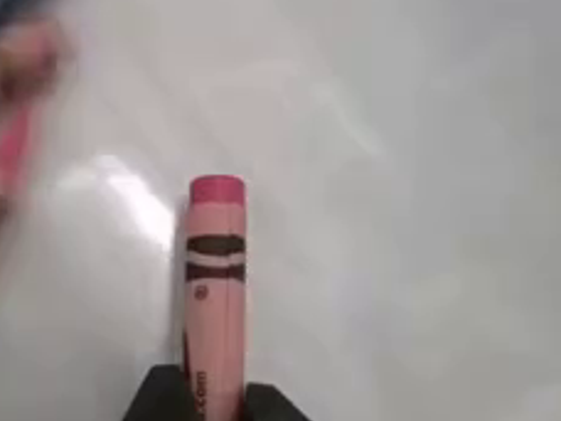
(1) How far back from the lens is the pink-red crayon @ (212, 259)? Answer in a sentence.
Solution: The distance between the lens and the pink-red crayon @ (212, 259) is 11.1 cm.
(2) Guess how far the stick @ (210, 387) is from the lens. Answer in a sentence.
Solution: The camera's distance to the stick @ (210, 387) comes out to 10.2 cm.
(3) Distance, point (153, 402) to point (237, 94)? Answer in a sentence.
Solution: The distance from point (153, 402) to point (237, 94) is 5.1 cm.
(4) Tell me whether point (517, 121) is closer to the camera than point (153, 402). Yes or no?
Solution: no
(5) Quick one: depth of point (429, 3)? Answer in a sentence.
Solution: Point (429, 3) appears at a camera distance of 13.4 cm.
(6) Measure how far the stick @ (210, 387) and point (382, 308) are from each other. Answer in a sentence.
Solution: Between the stick @ (210, 387) and point (382, 308), the distance is 3.2 cm.
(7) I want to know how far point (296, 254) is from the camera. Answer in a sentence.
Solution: From where the picture was taken, point (296, 254) is about 12.1 cm away.
